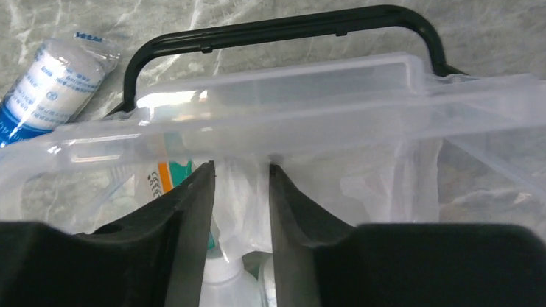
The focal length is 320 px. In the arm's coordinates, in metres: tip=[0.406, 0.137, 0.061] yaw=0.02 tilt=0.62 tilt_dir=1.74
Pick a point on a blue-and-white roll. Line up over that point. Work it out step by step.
Blue-and-white roll: pixel (45, 91)
Going straight down, the gripper lands at: (252, 140)
Gap right in the image ≈ -0.104 m
Gap up in the image ≈ 0.033 m
Image right, in the arm's axes = (cos(yaw), sin(yaw)) = (cos(0.02), sin(0.02)) = (1.000, 0.020)
Image up, in the arm's axes = (-sin(yaw), cos(yaw)) = (-0.020, 1.000)
Move = gap right × image right + gap up × image up = -0.104 × (1.000, 0.020) + 0.033 × (-0.020, 1.000) = (-0.105, 0.031) m
Target = tip + move = (0.406, 0.137) + (-0.105, 0.031) = (0.301, 0.168) m
Distance to move = √((-0.105)² + 0.031²) = 0.109 m
Lined up before moving (within 0.02 m)? 0.109 ≥ 0.02, so no
